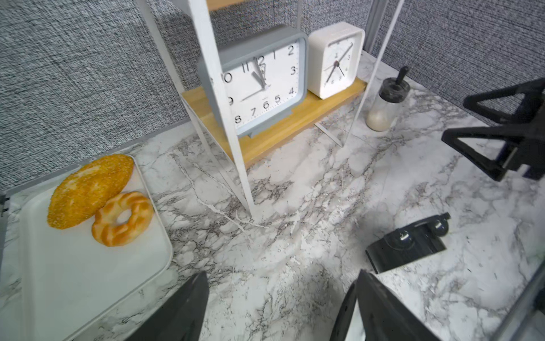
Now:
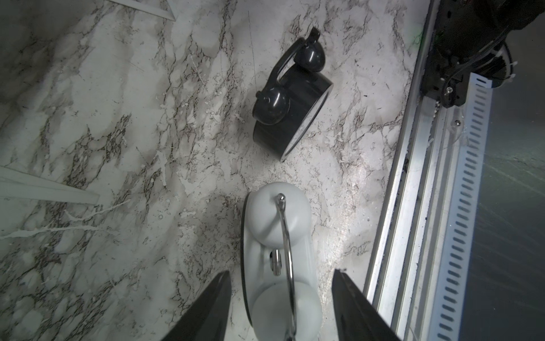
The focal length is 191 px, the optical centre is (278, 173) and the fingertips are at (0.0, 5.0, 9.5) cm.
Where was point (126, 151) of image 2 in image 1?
[281, 200]
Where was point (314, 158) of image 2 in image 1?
[402, 289]
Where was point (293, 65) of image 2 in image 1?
[424, 224]
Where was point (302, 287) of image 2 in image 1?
out of view
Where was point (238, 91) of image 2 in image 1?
[363, 205]
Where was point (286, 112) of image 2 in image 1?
[407, 249]
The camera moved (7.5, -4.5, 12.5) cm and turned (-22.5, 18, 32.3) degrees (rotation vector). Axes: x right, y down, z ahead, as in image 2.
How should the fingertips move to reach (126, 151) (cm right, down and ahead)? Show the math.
Match in image 1: (281, 200)
Lens distortion: small
With the camera's turn undone = (281, 200) rotated by (22.5, -18, -32.3) degrees = (214, 138)
Shift in x = 214 − 126 = 88 px
Pixels from centre = 214 − 278 = -64 px
Depth = (focal length × move right − pixels from centre × move ahead) ÷ shift = (191 × 7.5 − (-64) × 12.5) ÷ 88 = (1432.5 − (-800)) ÷ 88 = 2232.5 ÷ 88 = 25.4 cm
Right of the camera ≈ -20.4 cm
Down from the camera ≈ -2.7 cm
From the fingertips = (right, down, depth) − fingertips = (-20.4, -2.7, 25.4) − (0.0, 5.0, 9.5) = (-20.4, -7.7, 15.9) cm
Would closing now pinch that exact spot? no
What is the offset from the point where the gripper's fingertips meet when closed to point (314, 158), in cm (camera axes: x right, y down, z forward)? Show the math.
Match in image 1: (402, 289)
Lens distortion: small, but non-square pixels can throw off triangulation
Estimated depth ≈ 27.6 cm
Right of the camera ≈ 5.2 cm
Down from the camera ≈ -1.9 cm
From the fingertips = (right, down, depth) − fingertips = (5.2, -1.9, 27.6) − (0.0, 5.0, 9.5) = (5.2, -6.9, 18.1) cm
Would closing now pinch that exact spot? no
